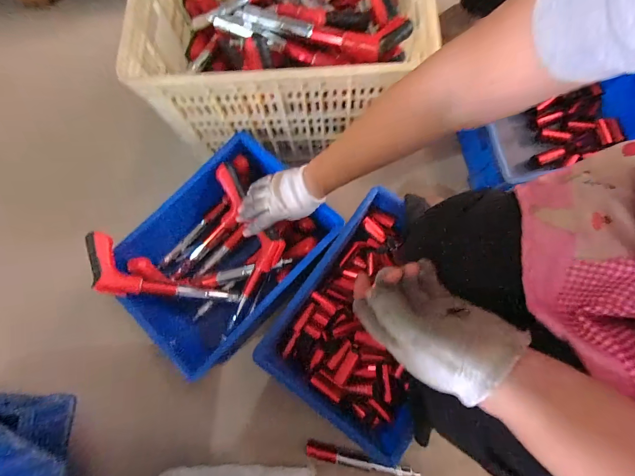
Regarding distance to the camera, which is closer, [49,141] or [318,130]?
[318,130]

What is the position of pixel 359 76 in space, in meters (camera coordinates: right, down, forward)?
(0.067, -0.257, 0.496)

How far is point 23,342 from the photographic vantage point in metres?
0.675

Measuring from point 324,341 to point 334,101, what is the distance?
0.459m

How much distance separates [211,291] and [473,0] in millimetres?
961

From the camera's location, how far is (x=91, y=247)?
0.573 metres

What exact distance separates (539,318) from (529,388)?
7.4 cm

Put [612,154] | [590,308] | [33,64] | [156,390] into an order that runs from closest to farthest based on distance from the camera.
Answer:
[590,308], [612,154], [156,390], [33,64]

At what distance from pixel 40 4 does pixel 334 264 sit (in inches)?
48.35

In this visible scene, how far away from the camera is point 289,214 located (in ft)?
1.638

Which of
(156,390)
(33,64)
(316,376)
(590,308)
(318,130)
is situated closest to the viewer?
(590,308)

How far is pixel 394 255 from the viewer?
633 millimetres

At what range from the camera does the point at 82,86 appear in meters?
1.089

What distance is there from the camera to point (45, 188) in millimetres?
1072

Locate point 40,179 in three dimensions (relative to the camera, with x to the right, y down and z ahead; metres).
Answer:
(-0.933, -0.195, 1.049)

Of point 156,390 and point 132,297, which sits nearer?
point 132,297

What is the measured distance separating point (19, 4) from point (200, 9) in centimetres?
72.9

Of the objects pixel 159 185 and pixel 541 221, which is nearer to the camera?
pixel 541 221

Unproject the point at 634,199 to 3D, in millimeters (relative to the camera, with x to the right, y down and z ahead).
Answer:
(273, -33, 268)

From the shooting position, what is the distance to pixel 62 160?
1.089 m

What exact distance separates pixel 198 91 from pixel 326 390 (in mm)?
577

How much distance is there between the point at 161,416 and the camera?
0.792 m

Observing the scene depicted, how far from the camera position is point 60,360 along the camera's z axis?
2.307 ft
